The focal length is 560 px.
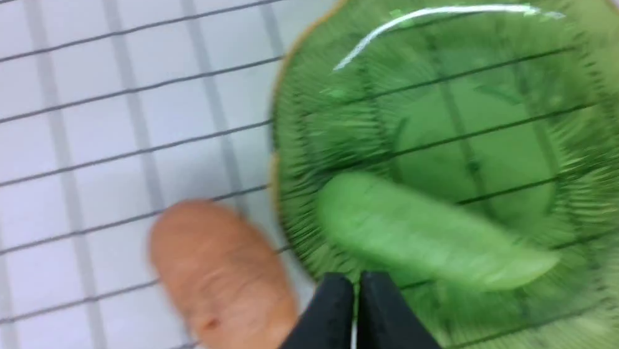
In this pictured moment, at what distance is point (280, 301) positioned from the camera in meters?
0.28

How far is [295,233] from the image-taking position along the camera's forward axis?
0.30 metres

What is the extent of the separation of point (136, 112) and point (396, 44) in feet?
0.55

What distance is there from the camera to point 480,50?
1.167 feet

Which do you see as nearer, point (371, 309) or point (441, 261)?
point (371, 309)

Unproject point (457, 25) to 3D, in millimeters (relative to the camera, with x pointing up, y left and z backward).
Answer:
(93, -93, -349)

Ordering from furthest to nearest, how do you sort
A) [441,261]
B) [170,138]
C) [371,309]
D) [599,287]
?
[170,138]
[599,287]
[441,261]
[371,309]

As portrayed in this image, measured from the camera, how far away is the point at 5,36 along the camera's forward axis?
1.208 feet

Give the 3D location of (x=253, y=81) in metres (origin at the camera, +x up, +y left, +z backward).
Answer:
(0.059, 0.035, -0.358)

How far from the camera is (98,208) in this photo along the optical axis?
34.2 cm

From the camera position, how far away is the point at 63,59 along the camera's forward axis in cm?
36.4

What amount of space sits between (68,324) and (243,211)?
115mm

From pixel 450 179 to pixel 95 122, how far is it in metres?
0.22

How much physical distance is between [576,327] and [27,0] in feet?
1.27

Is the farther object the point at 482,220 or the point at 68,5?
the point at 68,5

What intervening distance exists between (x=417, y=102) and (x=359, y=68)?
0.04 metres

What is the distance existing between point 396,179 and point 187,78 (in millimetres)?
146

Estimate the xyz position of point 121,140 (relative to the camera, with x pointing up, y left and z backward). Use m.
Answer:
(0.021, 0.114, -0.351)

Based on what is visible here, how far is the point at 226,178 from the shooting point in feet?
1.13

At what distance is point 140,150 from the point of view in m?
0.35

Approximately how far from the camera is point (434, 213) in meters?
0.29

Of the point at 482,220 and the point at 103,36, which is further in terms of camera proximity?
the point at 103,36

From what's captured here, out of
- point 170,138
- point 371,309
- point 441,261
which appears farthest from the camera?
point 170,138
